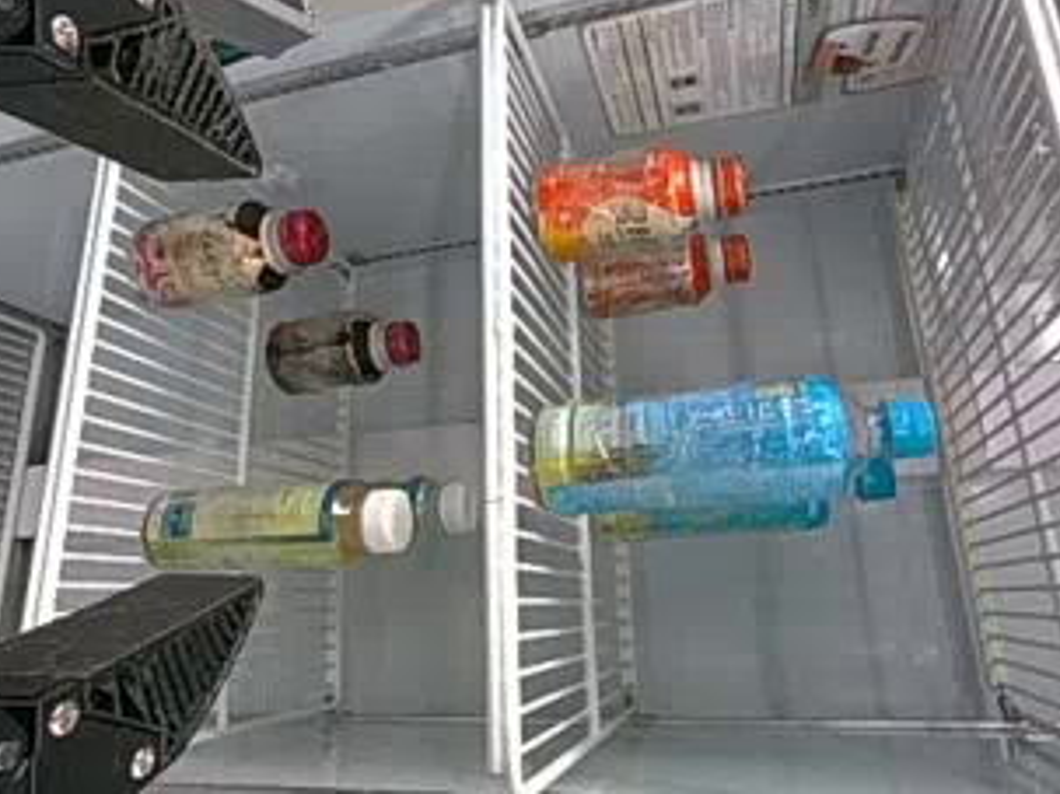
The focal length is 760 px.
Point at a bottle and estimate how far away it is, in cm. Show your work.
Pixel: (334, 348)
Edge pixels: (266, 362), (418, 336)
Apparent size = sqrt((418 - 266)^2 + (362 - 336)^2) = 154 px
Physical size ≈ 13.4 cm
Depth = focal length * physical size / apparent size = 760 * 13.4 / 154 = 66.1 cm
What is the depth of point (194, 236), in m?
0.507
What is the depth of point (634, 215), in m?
0.465
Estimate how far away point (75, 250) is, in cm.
78.8
